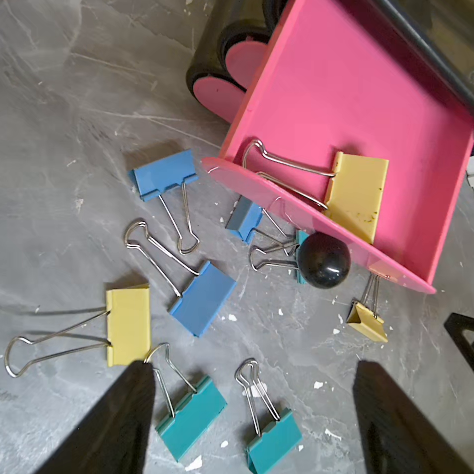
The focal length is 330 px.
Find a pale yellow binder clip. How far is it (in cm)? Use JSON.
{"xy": [364, 319], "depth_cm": 37.4}
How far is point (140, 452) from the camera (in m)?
0.086
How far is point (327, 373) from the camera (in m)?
0.354
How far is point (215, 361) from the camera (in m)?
0.290
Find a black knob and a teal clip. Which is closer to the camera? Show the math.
Black knob: pixel (321, 252), depth: about 18.7 cm
Teal clip: pixel (281, 435), depth: about 29.7 cm
Comparison: 18.7 < 29.7
Closer to the camera: black knob
